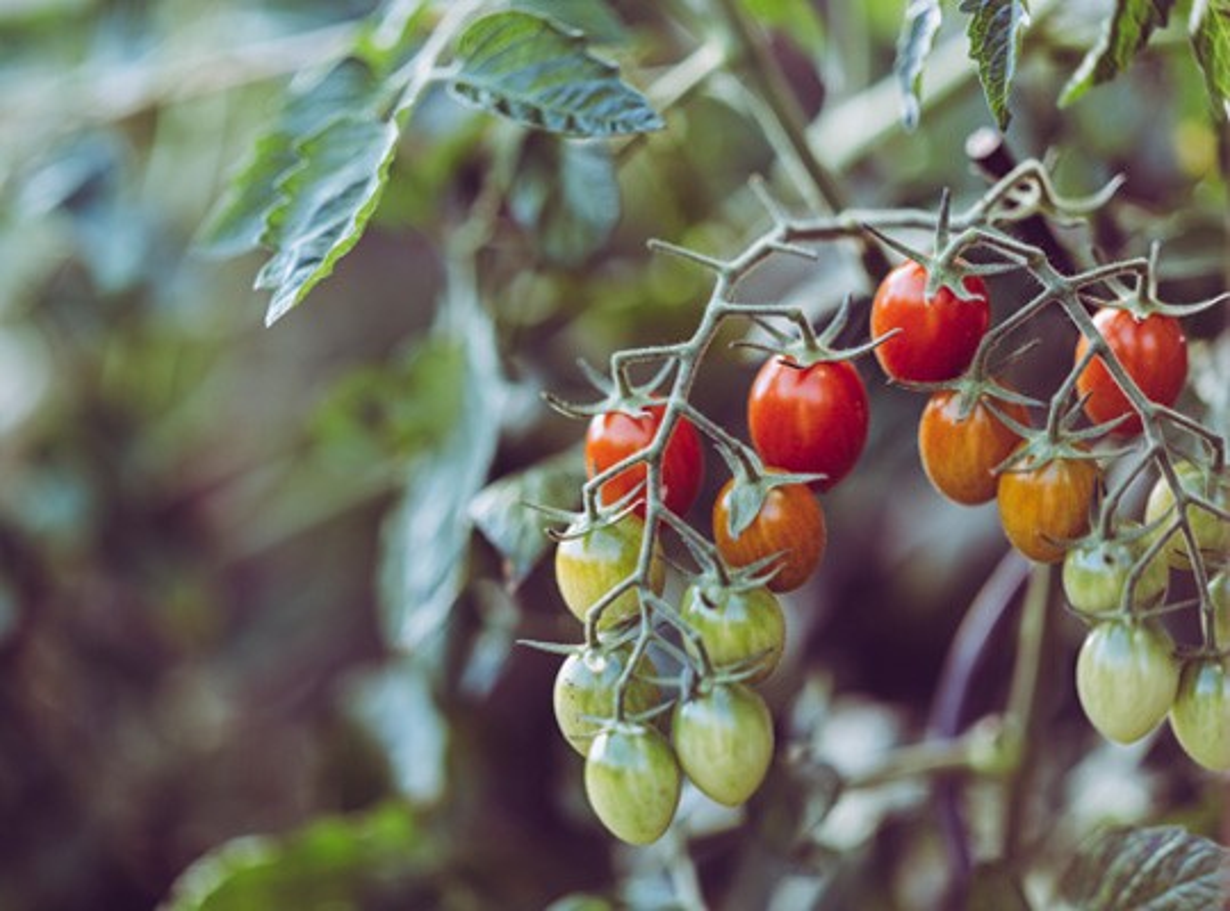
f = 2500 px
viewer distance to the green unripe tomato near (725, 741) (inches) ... 21.1
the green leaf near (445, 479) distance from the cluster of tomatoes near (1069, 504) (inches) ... 9.0
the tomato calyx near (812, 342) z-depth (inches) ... 21.9
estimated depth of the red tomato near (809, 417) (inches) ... 21.8
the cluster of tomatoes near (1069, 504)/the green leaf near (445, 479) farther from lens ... green leaf
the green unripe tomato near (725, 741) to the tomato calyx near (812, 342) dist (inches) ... 3.6
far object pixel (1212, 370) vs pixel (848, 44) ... pixel (848, 44)
